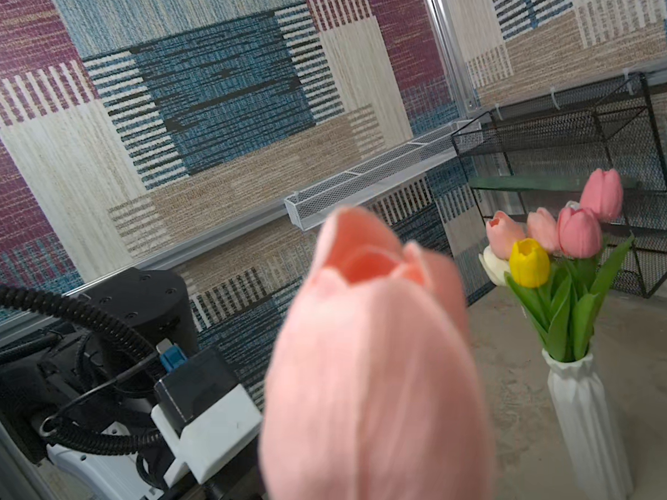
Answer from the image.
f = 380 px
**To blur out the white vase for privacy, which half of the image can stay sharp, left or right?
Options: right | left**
left

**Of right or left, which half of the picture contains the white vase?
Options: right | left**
right

